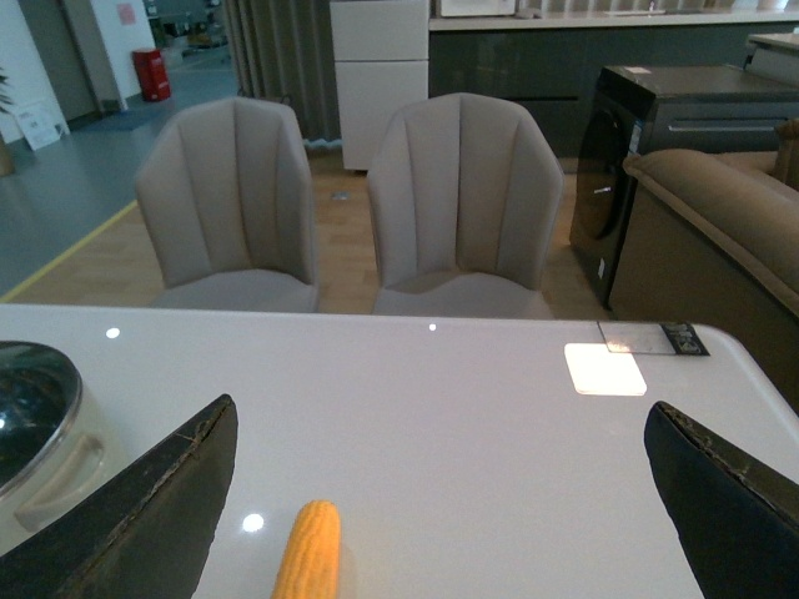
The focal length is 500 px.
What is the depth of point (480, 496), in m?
0.492
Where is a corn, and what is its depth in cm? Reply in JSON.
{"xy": [308, 568], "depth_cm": 37.0}
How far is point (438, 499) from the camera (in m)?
0.486
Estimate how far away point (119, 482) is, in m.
0.073
